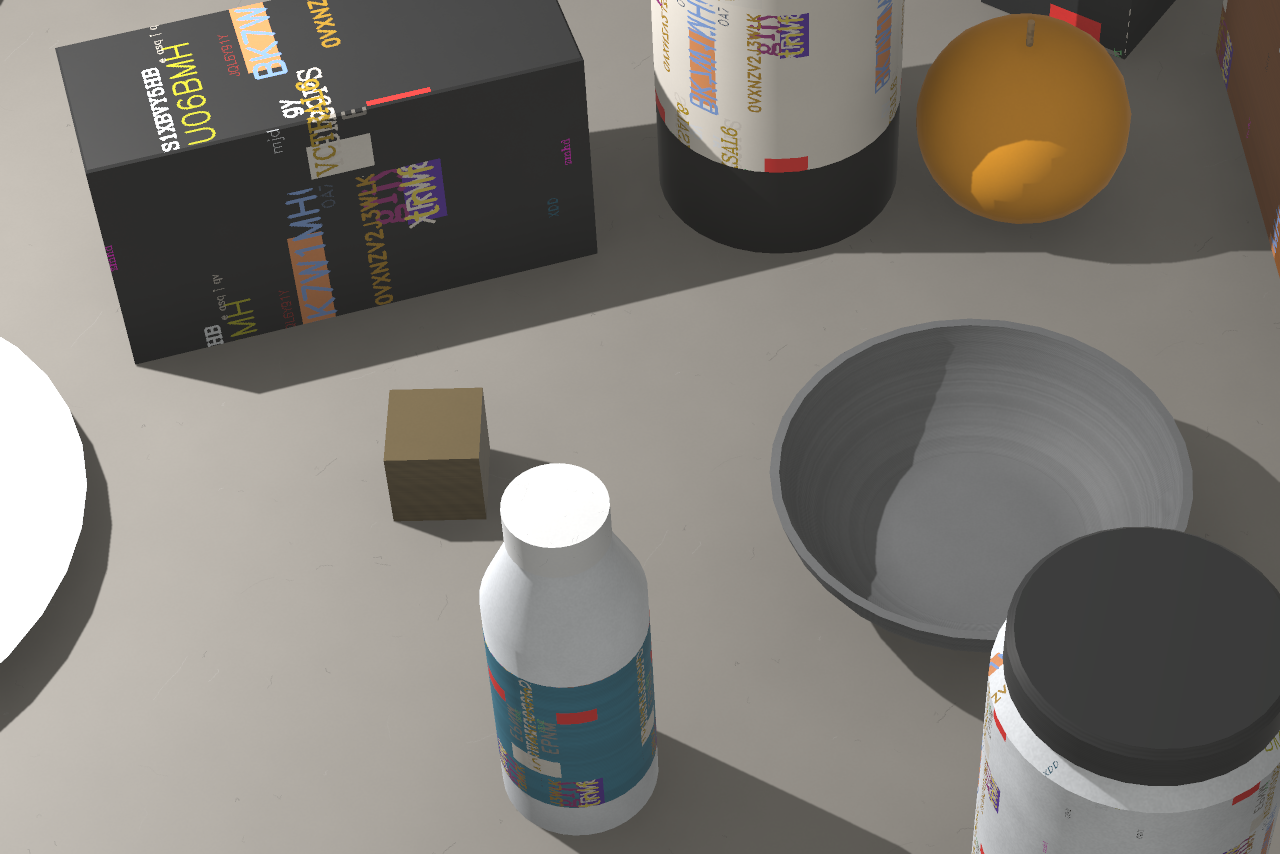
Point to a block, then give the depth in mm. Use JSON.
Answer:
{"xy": [437, 454], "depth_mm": 895}

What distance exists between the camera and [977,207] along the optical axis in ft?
3.195

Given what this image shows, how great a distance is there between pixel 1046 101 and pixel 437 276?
0.221 m

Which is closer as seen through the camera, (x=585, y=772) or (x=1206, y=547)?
(x=1206, y=547)

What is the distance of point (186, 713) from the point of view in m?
0.869

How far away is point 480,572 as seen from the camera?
0.902 m

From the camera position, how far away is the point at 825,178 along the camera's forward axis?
0.969 m

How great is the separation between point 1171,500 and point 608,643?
8.22 inches

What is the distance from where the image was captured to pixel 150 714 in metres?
0.869

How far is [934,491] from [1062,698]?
0.239 m

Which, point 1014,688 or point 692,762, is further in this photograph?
point 692,762

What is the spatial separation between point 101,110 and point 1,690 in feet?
0.638

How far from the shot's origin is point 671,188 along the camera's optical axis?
1.001 meters

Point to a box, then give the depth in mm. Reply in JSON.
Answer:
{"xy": [328, 159], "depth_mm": 925}

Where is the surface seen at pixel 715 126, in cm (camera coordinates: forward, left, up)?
(95.5, -2.6, 10.4)

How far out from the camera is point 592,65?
106.4 cm

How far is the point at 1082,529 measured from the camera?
899mm

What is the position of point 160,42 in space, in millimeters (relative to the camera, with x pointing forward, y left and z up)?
(940, 163, 131)

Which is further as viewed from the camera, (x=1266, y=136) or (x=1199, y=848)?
(x=1266, y=136)
